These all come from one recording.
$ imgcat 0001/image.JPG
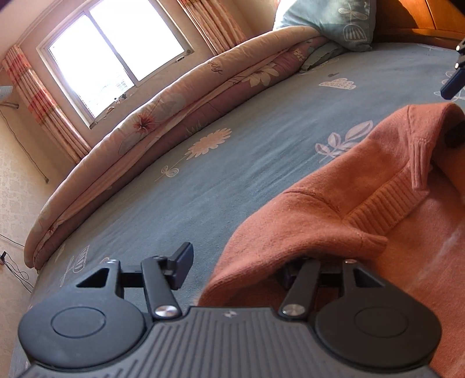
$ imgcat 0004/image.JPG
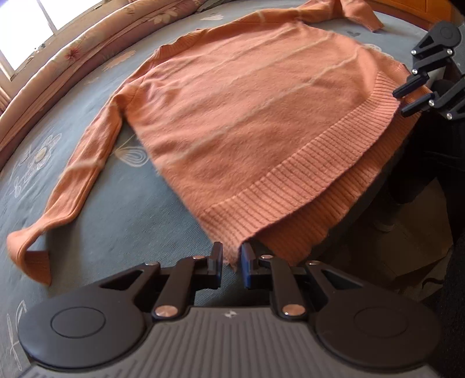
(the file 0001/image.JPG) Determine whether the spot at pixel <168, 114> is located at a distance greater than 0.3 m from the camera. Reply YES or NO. YES.
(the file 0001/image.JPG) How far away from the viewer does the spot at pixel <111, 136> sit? Somewhere near 0.701 m.
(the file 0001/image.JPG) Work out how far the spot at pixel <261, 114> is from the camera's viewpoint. Approximately 0.560 m.
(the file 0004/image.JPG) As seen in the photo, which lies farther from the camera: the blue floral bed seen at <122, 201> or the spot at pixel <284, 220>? The blue floral bed seen at <122, 201> is farther.
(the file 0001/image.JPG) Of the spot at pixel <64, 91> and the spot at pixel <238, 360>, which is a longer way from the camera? The spot at pixel <64, 91> is more distant.
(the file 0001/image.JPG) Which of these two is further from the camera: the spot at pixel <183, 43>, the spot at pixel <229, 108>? The spot at pixel <183, 43> sits farther back.
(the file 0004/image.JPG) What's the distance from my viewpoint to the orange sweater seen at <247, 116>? 0.254 m or so.
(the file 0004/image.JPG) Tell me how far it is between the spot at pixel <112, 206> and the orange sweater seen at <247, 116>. Estimated: 0.203 m.
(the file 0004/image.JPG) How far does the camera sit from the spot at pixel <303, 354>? That's 0.041 m.
